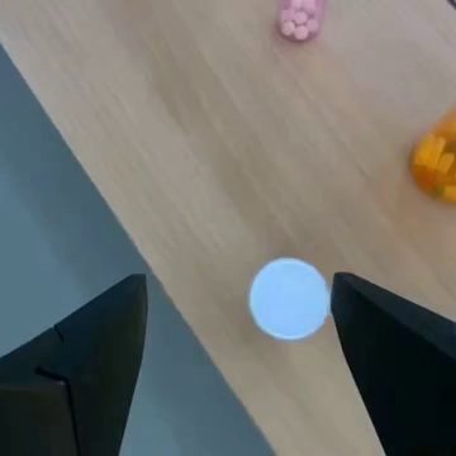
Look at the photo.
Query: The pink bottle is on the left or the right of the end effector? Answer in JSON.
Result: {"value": "right"}
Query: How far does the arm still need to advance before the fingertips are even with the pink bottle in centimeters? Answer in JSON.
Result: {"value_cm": 13.4}
